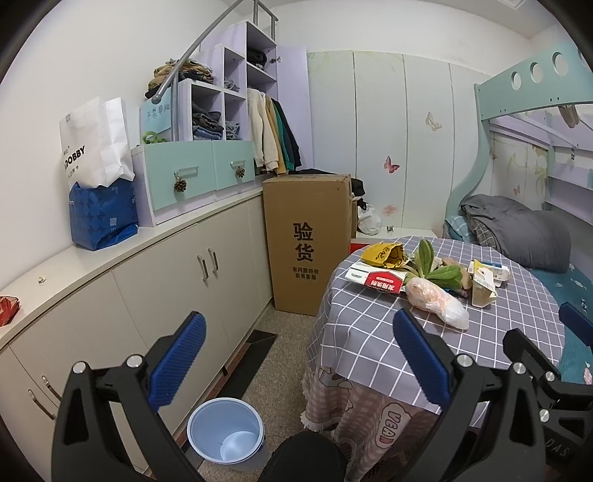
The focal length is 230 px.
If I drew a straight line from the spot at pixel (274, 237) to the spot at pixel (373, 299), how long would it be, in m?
0.930 m

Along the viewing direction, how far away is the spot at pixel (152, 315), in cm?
57.3 cm

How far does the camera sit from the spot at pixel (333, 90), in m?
1.435 m

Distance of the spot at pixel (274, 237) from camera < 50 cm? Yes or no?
no

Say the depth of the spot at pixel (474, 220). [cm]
115.6 cm

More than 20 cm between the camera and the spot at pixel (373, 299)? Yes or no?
yes

